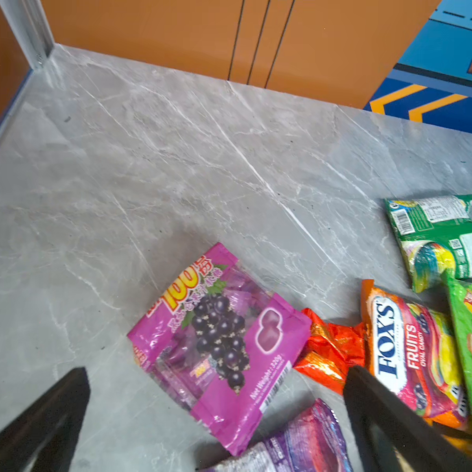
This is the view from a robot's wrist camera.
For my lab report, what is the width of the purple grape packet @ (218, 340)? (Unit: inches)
5.2 inches.
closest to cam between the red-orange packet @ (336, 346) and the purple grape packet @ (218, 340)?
The purple grape packet.
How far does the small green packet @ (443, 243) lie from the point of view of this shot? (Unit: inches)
14.7 inches.
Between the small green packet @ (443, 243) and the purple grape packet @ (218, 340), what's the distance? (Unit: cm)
35.3 centimetres.
